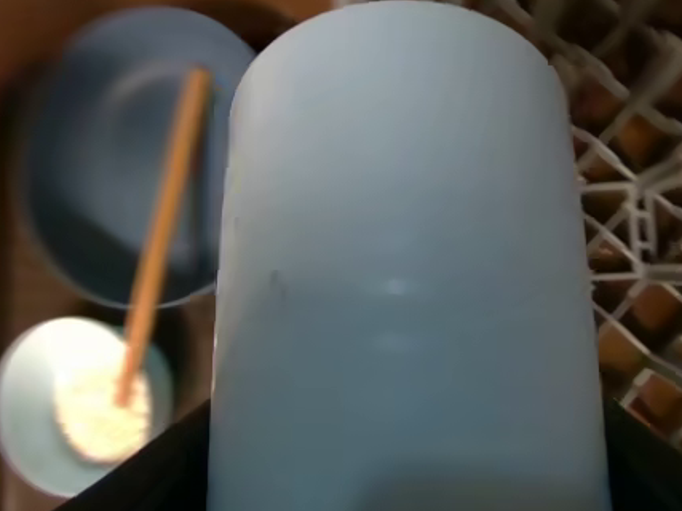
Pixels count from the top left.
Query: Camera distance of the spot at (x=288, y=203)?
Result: 0.078 metres.
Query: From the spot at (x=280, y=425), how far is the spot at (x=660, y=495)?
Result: 0.048 metres.
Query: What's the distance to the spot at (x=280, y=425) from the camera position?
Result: 0.070 metres.
